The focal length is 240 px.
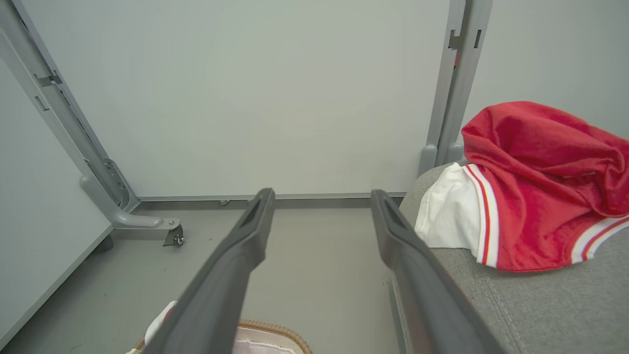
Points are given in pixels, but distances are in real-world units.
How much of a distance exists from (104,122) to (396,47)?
2.781 feet

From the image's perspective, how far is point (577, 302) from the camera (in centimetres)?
18.2

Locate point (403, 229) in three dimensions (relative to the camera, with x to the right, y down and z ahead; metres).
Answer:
(0.031, 0.012, 0.084)

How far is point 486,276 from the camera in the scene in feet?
0.771

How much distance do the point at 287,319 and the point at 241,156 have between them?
476 mm

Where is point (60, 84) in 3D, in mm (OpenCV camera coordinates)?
(-718, -311, 627)

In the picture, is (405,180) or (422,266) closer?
(422,266)

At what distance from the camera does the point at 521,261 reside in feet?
0.695

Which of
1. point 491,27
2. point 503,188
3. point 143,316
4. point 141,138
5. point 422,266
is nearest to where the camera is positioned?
point 422,266

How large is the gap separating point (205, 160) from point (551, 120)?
0.792 m

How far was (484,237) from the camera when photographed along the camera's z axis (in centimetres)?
23.7

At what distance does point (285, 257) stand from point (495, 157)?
0.571m

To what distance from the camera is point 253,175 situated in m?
0.772

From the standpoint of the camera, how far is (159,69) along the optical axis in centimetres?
59.9

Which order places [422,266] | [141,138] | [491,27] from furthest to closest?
[141,138], [491,27], [422,266]

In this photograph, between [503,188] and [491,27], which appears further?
[491,27]

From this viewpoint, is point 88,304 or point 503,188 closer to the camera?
point 503,188

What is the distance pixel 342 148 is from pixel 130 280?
736 millimetres

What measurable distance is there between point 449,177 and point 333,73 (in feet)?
1.290

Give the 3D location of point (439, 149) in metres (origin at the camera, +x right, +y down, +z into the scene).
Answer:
(0.344, -0.129, 0.665)

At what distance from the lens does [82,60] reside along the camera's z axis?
0.593 metres

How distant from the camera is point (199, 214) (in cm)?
90.6

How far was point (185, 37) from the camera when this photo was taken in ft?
1.803
